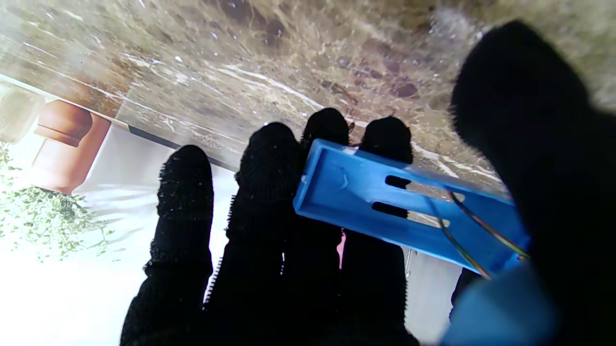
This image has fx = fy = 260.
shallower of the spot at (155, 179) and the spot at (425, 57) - The spot at (425, 57).
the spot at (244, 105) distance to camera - 20.5 centimetres.
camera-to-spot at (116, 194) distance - 52.2 centimetres.
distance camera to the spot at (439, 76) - 10.8 centimetres.
